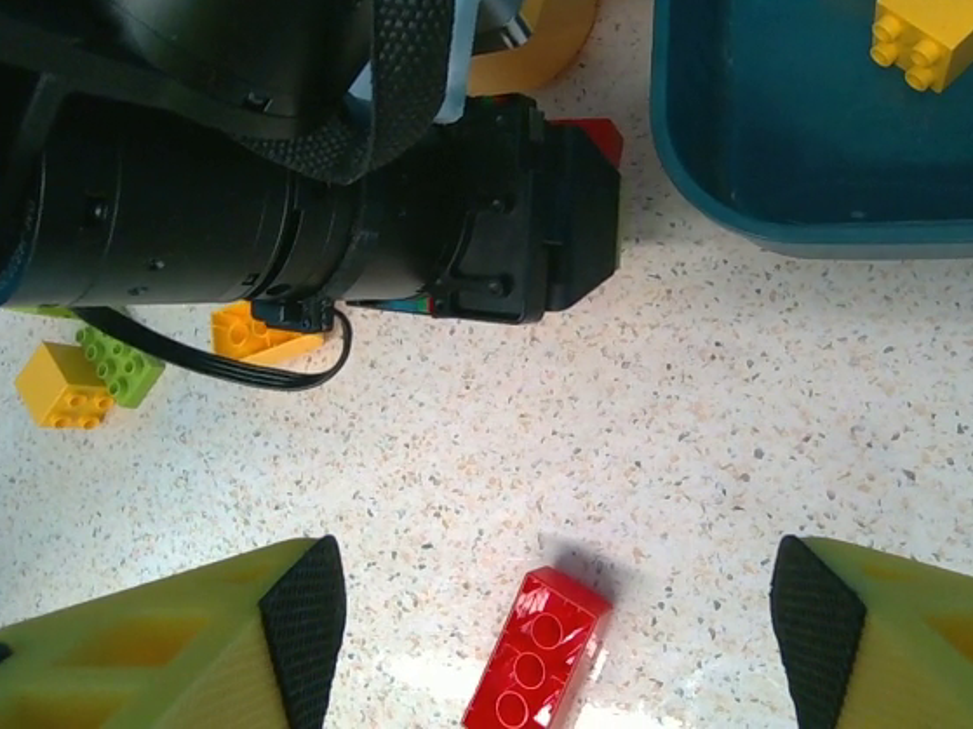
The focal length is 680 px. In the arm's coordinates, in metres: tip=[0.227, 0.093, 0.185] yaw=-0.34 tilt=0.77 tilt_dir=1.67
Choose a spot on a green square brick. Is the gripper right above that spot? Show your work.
Green square brick: at (129, 371)
Spot straight below the gripper: (738, 508)
Error right in the image: about -0.324 m
Error up in the image: about 0.070 m
Image right, in the arm's axes = (cos(yaw), sin(yaw)) = (cos(-0.34), sin(-0.34)) = (0.943, -0.333)
Image up, in the arm's axes = (-sin(yaw), cos(yaw)) = (0.333, 0.943)
Move = error right * image right + error up * image up = -0.324 * (0.943, -0.333) + 0.070 * (0.333, 0.943) = (-0.282, 0.174) m
New position = tip + move = (0.227, 0.093) + (-0.282, 0.174) = (-0.055, 0.267) m
Length of the move = sqrt((-0.282)^2 + 0.174^2) = 0.331 m
Lined up (within 0.02 m)? 0.331 >= 0.02, so no
